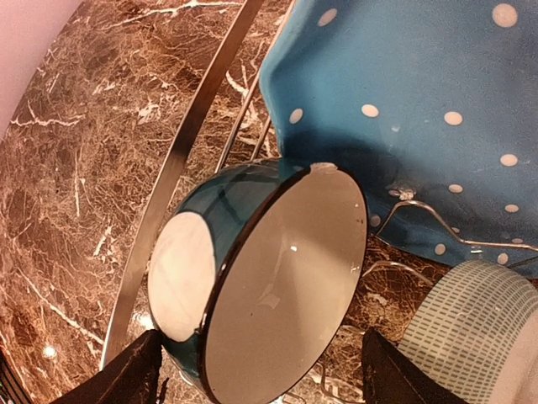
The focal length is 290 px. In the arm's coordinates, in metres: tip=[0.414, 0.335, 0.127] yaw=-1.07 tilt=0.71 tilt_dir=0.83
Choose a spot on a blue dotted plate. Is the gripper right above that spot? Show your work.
Blue dotted plate: at (409, 93)
Going straight down, the gripper lands at: (287, 323)
Error right in the picture ≈ 0.057 m
Error up in the picture ≈ 0.085 m
Picture right, in the arm's axes = (cos(yaw), sin(yaw)) = (cos(-1.07), sin(-1.07)) = (0.480, -0.877)
Picture up, in the arm's axes = (-sin(yaw), cos(yaw)) = (0.877, 0.480)
Move = error right × picture right + error up × picture up = 0.057 × (0.480, -0.877) + 0.085 × (0.877, 0.480) = (0.102, -0.009) m
New position = tip + move = (0.414, 0.335) + (0.102, -0.009) = (0.516, 0.326) m
Distance to move = √(0.102² + (-0.009)²) = 0.102 m
Lined up (within 0.02 m)? 0.102 ≥ 0.02, so no
